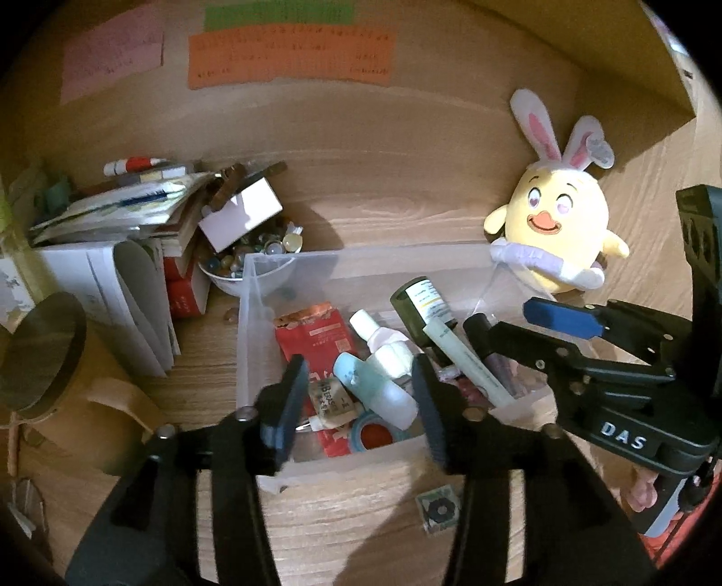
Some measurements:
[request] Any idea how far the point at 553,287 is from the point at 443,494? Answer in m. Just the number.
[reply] 0.28
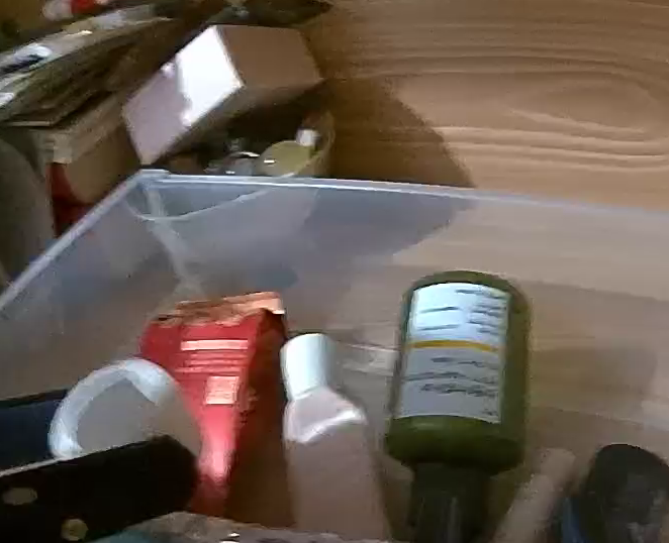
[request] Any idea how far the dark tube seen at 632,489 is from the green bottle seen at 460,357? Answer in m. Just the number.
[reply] 0.06
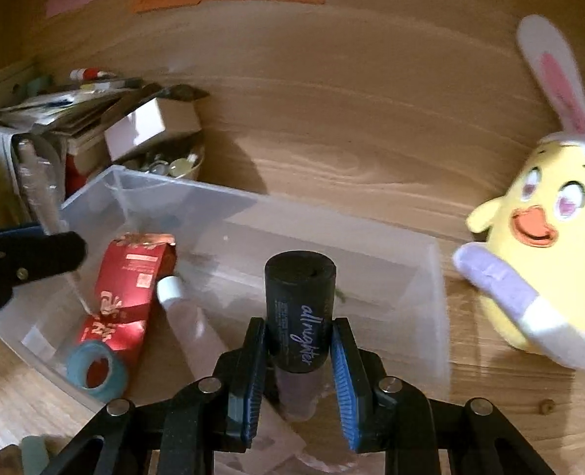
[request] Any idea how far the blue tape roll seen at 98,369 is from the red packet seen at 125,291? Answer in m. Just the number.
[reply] 0.06
